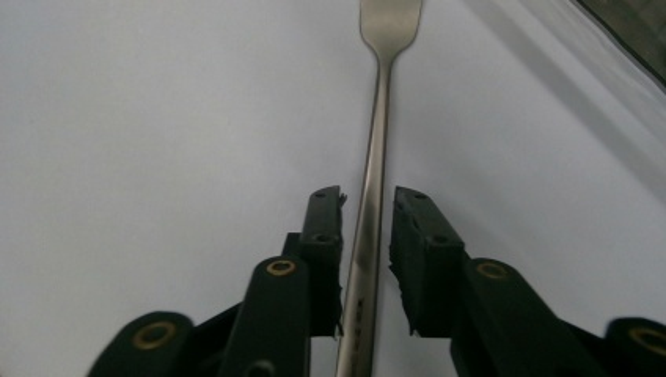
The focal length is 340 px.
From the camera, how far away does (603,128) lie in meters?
0.130

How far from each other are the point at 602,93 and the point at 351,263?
0.117 meters

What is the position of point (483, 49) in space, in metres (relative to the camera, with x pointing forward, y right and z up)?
(0.133, 0.059, 0.054)

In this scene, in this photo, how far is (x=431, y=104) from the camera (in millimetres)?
132

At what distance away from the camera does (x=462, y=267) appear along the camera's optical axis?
7.1 cm

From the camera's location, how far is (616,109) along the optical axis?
0.130 meters

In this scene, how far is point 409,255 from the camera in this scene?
0.278ft

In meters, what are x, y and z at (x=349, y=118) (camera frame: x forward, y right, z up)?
(0.133, 0.007, 0.027)

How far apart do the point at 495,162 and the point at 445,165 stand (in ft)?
0.063

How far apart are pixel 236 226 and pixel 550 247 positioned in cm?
12.0

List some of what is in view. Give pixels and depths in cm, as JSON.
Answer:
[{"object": "steel handle", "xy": [369, 236], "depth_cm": 11.5}]

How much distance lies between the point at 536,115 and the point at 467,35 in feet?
0.135

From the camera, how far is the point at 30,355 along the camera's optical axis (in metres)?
0.132

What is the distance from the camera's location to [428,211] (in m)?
0.086

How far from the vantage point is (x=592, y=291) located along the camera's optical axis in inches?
5.00
